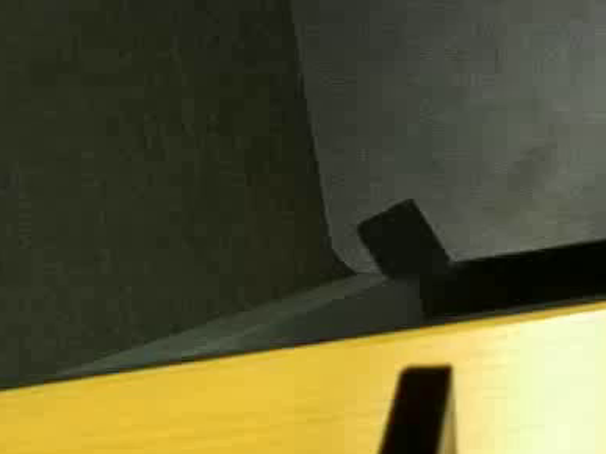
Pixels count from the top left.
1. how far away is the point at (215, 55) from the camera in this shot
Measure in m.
Approximately 1.26 meters.
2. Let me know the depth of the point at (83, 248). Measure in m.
Approximately 1.31 meters.
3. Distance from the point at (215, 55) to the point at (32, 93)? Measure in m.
Approximately 0.20 meters.
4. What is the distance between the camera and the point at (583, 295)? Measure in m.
Approximately 0.46 meters.
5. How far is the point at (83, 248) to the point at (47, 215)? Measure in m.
Approximately 0.05 meters.
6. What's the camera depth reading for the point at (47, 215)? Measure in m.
Approximately 1.32 meters.
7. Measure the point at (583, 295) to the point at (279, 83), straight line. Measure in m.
Approximately 0.81 meters.
